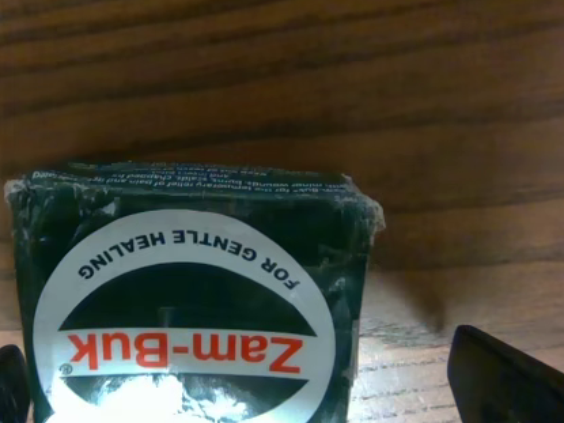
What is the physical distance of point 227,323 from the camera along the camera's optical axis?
0.08 metres

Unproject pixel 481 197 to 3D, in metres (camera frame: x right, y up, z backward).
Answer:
(0.043, 0.003, -0.102)

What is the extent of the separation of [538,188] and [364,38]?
0.165 ft

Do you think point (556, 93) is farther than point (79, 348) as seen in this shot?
Yes

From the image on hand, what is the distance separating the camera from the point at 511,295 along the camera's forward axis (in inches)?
4.30

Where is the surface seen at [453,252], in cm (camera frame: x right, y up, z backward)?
(3.8, -0.9, -10.5)

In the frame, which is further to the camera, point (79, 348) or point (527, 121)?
point (527, 121)

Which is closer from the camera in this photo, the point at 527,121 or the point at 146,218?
the point at 146,218

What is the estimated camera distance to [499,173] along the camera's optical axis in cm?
10.1

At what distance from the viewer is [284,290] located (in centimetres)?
7.9

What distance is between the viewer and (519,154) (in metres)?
0.10

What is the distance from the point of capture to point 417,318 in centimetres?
10.8

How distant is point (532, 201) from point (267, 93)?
6.3 centimetres

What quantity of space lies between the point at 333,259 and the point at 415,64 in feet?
0.15

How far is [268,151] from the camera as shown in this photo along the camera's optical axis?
0.313ft

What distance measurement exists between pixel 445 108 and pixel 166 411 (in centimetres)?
8.2

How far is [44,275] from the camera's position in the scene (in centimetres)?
7.4

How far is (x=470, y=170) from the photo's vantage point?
0.329ft

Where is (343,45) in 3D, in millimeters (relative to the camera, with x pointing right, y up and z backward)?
(12, 34, -92)

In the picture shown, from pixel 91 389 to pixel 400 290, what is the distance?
7.0 cm

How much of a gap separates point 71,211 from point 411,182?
70 millimetres
